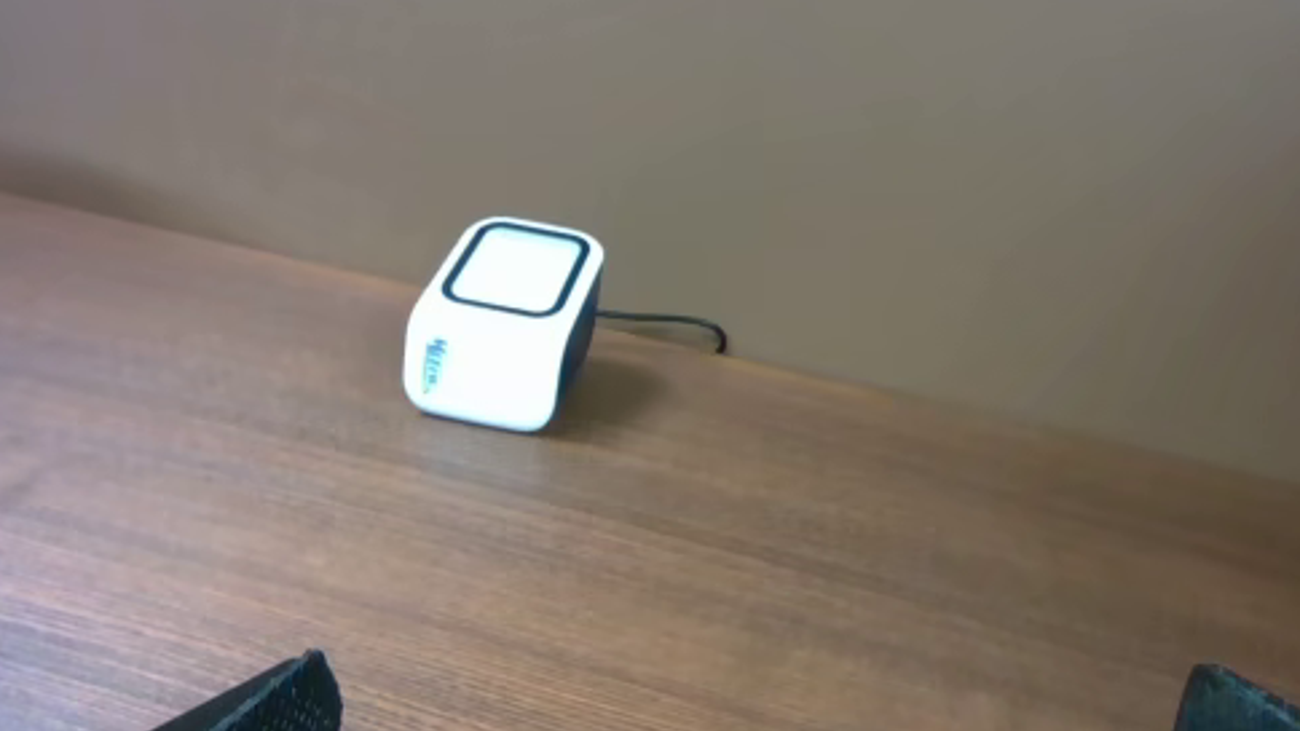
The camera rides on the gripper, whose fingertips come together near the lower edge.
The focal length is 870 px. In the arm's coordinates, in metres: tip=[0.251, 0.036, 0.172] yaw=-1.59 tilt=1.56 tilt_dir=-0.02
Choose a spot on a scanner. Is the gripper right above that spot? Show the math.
Scanner: at (507, 325)
Where the gripper would land: below the image
Gap right in the image ≈ -0.121 m
Gap up in the image ≈ 0.378 m
Image right, in the arm's axes = (cos(yaw), sin(yaw)) = (cos(-1.59), sin(-1.59)) = (-0.019, -1.000)
Image up, in the arm's axes = (-sin(yaw), cos(yaw)) = (1.000, -0.019)
Move = gap right × image right + gap up × image up = -0.121 × (-0.019, -1.000) + 0.378 × (1.000, -0.019) = (0.380, 0.114) m
Target = tip + move = (0.251, 0.036) + (0.380, 0.114) = (0.631, 0.150) m
Length of the move = √(0.380² + 0.114²) = 0.397 m
Lined up (within 0.02 m)? 0.397 ≥ 0.02, so no
